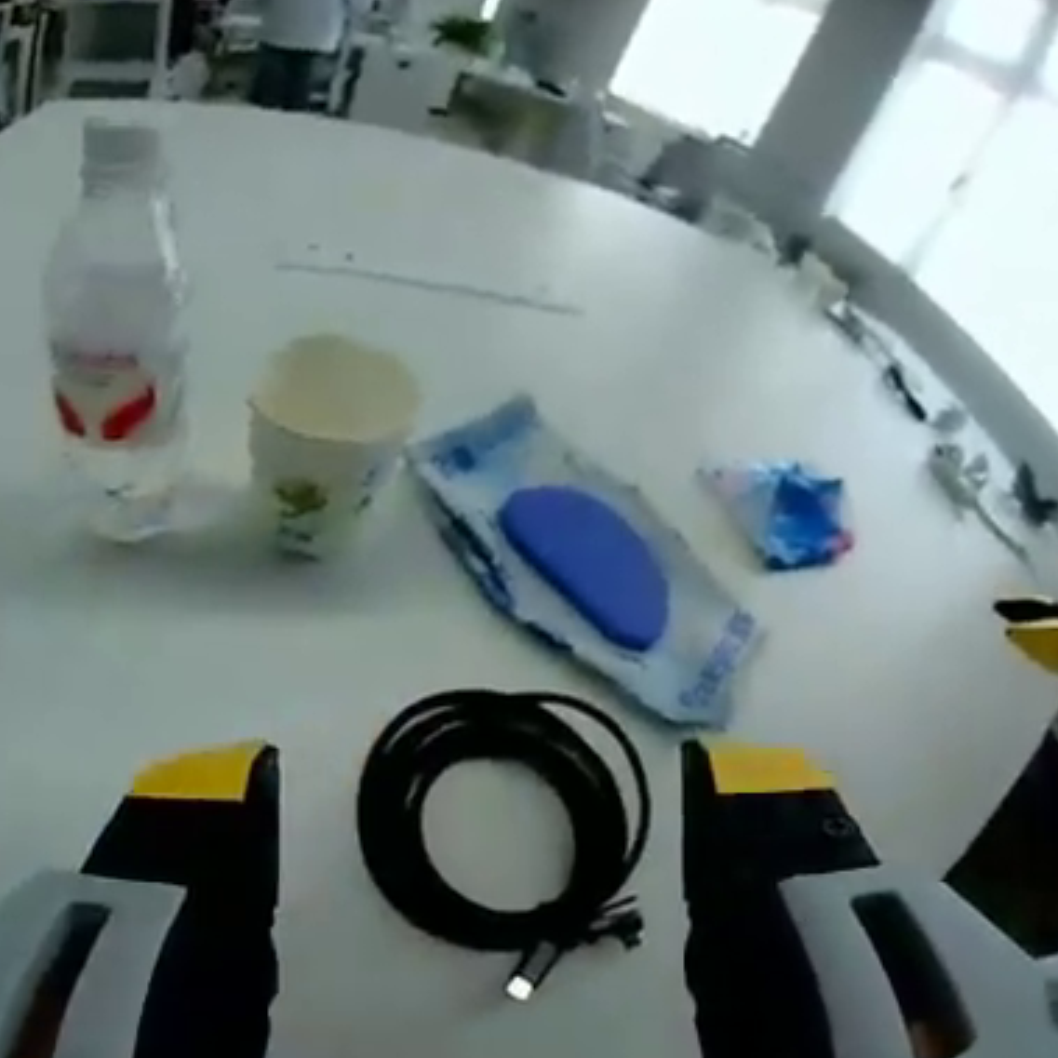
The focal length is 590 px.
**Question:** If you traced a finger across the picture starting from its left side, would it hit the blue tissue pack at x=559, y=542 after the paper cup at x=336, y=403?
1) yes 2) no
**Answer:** 1

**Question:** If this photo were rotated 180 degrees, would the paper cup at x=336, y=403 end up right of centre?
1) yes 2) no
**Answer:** 1

